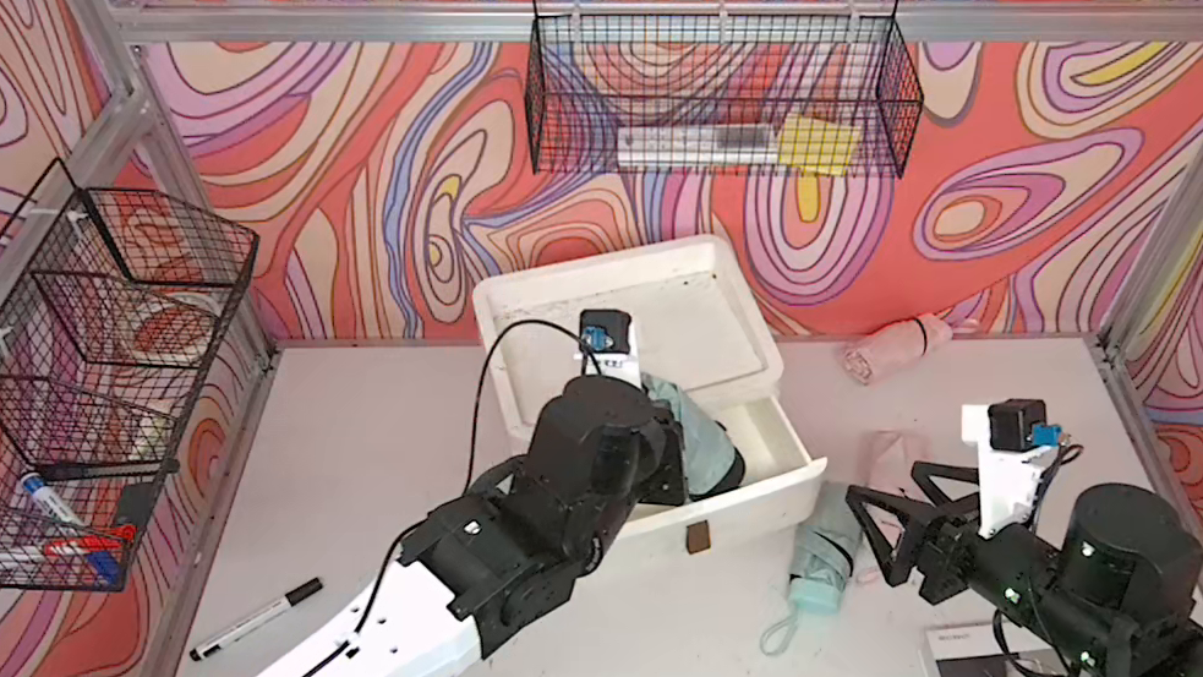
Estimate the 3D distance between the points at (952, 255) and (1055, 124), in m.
0.20
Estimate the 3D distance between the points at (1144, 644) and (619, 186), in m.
0.78
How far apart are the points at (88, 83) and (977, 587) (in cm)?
95.6
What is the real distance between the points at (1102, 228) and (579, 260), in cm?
68.4
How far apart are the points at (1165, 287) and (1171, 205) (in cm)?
11.6
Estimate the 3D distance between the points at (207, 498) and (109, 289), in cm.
41.4
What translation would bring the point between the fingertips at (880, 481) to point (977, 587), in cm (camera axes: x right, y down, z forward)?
4.5, 6.8, -8.5
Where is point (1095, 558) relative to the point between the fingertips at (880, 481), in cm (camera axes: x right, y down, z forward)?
7.7, 3.4, -18.5
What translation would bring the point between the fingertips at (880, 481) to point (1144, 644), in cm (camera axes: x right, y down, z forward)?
11.2, 8.6, -17.3
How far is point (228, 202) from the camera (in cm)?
108.9
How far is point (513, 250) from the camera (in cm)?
115.8
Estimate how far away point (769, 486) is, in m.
0.81
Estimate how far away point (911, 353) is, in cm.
117.8
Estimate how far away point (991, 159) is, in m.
1.07
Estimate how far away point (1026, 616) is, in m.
0.60
